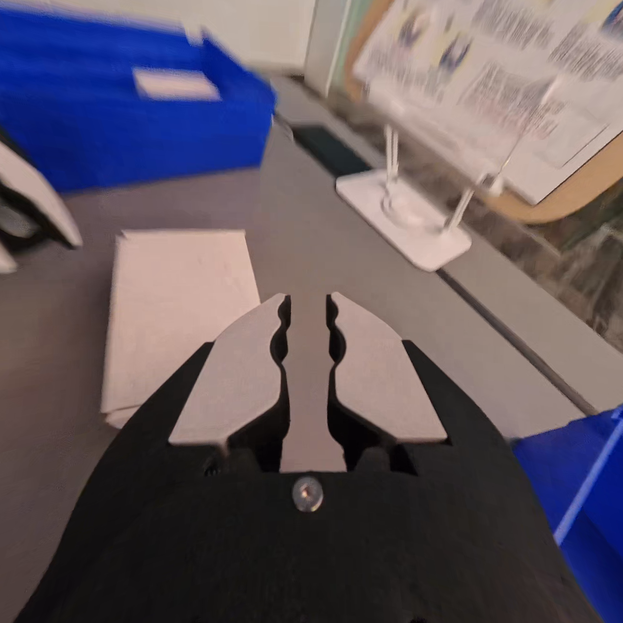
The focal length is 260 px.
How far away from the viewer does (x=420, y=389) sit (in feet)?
0.252

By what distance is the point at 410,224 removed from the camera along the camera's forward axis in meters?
0.433

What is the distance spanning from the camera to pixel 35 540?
15.4cm

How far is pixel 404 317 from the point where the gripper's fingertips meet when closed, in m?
0.217

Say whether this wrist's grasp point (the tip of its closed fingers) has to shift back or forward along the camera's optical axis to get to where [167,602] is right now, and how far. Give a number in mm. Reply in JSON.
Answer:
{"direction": "back", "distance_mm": 107}

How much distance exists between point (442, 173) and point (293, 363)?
2.829m

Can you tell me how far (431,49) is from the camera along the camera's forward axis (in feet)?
0.951

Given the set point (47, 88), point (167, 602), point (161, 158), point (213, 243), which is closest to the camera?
point (167, 602)

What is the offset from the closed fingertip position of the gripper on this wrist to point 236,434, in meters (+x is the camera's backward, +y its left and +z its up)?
(0.080, 0.017, -0.037)

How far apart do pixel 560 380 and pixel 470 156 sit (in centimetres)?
30.2

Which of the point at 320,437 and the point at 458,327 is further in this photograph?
the point at 458,327

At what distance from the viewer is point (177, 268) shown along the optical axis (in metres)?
0.217

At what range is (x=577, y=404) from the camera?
1.065 feet

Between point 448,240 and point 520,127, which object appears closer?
point 520,127

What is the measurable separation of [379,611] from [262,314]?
0.293ft

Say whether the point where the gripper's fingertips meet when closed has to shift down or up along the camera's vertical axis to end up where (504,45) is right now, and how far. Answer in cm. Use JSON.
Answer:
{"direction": "up", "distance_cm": 25.2}

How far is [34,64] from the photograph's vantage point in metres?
0.328

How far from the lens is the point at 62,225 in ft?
0.568

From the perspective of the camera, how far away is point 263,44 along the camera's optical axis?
2.525m

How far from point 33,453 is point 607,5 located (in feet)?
1.800

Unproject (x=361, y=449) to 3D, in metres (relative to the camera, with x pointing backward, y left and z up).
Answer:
(-0.071, -0.013, -0.037)

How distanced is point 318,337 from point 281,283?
79 millimetres

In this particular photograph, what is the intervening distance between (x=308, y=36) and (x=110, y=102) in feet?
11.979

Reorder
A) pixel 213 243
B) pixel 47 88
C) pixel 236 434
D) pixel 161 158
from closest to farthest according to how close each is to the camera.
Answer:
1. pixel 236 434
2. pixel 213 243
3. pixel 161 158
4. pixel 47 88

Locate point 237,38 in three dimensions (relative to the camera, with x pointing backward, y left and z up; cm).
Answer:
(-236.7, 66.8, 247.3)

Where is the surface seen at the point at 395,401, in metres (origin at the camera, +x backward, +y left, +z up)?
(-0.073, -0.023, -0.025)

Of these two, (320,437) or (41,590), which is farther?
(320,437)
